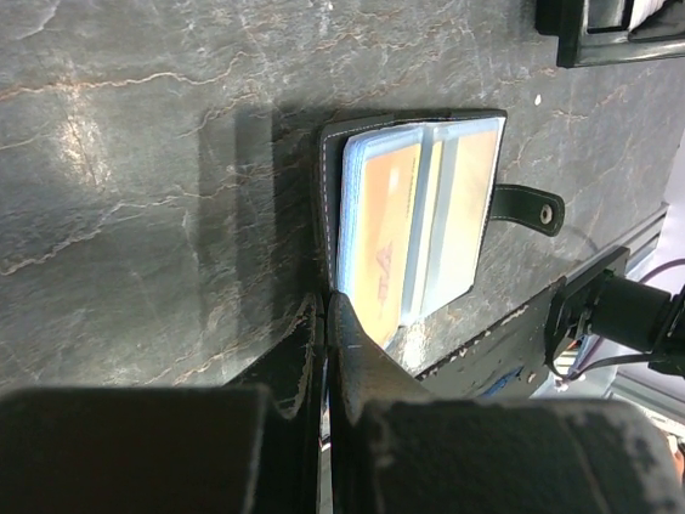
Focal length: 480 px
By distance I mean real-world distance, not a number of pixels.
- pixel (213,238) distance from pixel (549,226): 17.6cm.
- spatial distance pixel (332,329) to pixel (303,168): 6.9cm.
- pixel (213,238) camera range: 14.5cm.
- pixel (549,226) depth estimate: 24.3cm.
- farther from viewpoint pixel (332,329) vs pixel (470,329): Pixel (470,329).
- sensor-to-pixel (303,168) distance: 16.2cm.
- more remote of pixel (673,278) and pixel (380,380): Pixel (673,278).
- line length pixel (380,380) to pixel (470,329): 24.1cm.
